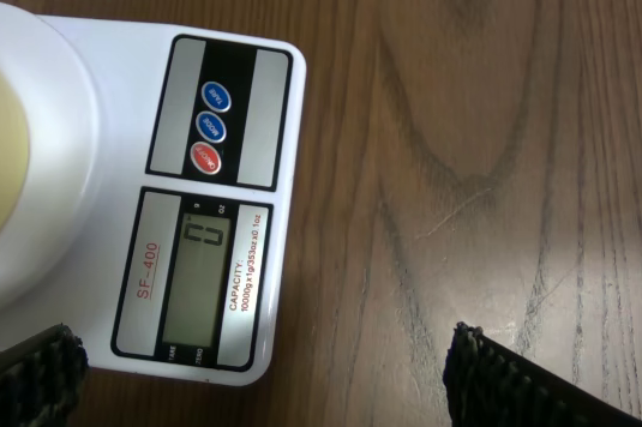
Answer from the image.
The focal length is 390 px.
Which way, right or left, is the wrong direction to pan the camera to centre the display?
Right
If the hand sits mid-frame, which side of it, left or right, has less room to spare because of the display?
Left
